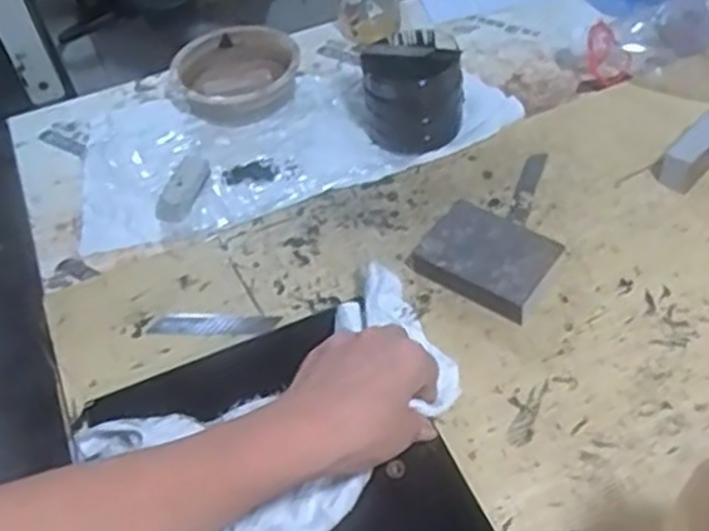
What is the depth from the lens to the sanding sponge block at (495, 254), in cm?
64.1
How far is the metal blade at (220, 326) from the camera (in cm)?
64.1
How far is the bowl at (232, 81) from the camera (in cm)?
84.6
